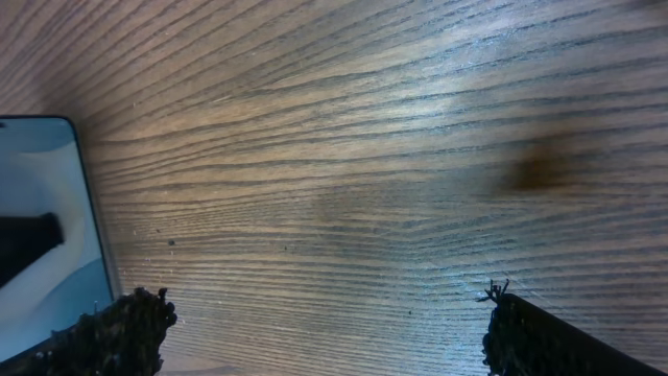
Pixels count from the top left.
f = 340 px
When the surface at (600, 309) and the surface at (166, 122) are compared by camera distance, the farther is the surface at (166, 122).
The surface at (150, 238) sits 23 centimeters from the camera.
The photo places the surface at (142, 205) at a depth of 22 centimeters.
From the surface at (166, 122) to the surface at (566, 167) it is 20 centimeters.
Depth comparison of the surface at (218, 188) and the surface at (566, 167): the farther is the surface at (218, 188).
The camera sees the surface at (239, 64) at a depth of 17 centimeters.
